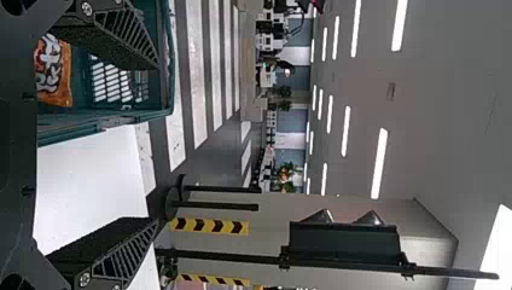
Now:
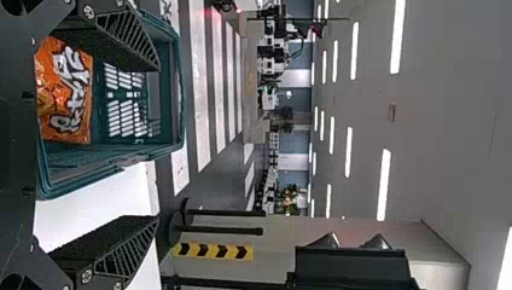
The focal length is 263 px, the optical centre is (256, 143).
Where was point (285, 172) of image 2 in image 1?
[282, 150]
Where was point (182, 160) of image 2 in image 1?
[178, 136]
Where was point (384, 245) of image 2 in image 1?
[377, 221]
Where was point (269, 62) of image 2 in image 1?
[268, 38]
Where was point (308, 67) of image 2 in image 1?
[308, 44]
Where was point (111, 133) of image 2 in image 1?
[96, 98]
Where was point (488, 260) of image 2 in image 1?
[475, 236]
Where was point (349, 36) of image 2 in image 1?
[351, 12]
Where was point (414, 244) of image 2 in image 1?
[406, 221]
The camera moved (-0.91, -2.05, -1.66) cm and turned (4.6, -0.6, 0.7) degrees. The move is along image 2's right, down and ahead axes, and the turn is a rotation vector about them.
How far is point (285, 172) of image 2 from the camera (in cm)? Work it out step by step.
Same point in image 1: (282, 150)
Lens distortion: small
Corrected for the turn = (282, 150) rotated by (-4.6, 0.6, -0.7) degrees = (285, 171)
Parallax in y = 171 - 172 = -1 px, too small to triangulate
Depth by eye: about 1219.0 cm
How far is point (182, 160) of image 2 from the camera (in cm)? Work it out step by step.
Same point in image 1: (178, 136)
Lens distortion: small
Corrected for the turn = (178, 136) rotated by (-4.6, 0.6, -0.7) degrees = (181, 158)
Parallax in y = 158 - 160 = -2 px, too small to triangulate
Depth by eye: about 281.5 cm
